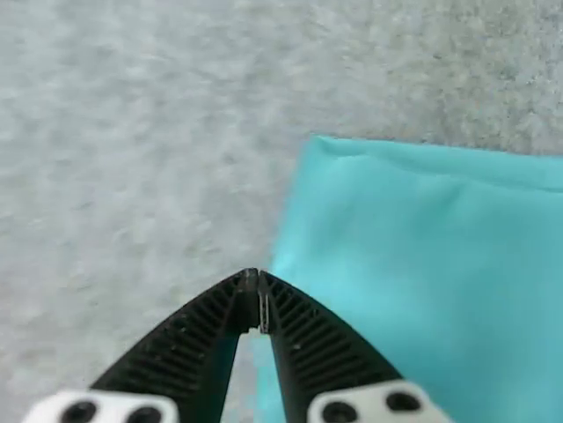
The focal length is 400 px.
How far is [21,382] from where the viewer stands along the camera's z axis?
0.610ft

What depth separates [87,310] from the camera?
7.28 inches

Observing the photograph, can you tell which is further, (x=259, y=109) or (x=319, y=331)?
(x=259, y=109)

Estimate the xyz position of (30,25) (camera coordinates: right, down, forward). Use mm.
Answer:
(-108, -81, 178)

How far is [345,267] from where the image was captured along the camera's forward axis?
17.5cm

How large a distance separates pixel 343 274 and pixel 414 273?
3.1cm

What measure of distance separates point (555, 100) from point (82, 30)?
0.723 ft

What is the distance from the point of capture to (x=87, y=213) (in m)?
0.182

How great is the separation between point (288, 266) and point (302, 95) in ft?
0.259

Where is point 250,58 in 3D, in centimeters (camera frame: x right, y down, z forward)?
(-1.0, -6.7, 18.2)

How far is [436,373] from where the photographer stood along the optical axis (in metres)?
0.174

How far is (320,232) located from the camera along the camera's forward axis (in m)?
0.186

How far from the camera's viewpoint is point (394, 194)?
17.5 centimetres

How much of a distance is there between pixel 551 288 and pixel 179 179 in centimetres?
17.0

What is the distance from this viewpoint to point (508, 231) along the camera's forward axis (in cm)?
17.5

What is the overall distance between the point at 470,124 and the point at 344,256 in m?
0.086

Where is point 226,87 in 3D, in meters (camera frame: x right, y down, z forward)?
(-0.021, -0.054, 0.182)

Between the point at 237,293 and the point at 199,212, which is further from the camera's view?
the point at 199,212

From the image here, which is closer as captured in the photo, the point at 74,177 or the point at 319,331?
the point at 319,331

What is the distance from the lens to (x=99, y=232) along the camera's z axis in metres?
0.183

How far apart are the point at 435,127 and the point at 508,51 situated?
4.9 centimetres
